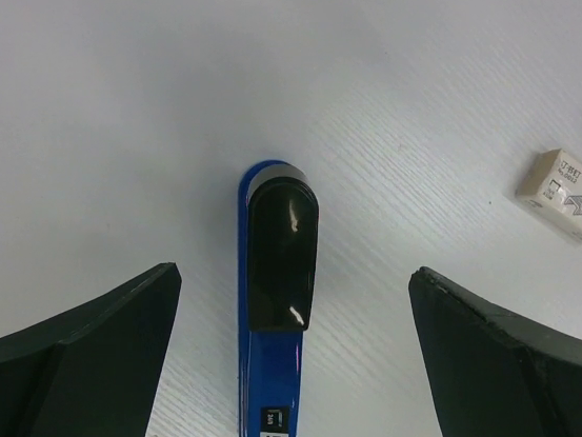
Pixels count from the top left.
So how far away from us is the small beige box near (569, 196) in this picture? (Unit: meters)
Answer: About 0.222m.
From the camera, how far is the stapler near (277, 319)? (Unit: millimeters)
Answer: About 164mm.
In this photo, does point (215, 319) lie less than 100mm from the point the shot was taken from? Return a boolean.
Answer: False
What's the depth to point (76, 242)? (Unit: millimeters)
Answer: About 208mm.
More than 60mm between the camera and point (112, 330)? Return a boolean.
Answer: True
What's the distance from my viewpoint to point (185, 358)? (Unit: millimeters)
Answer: About 218mm.
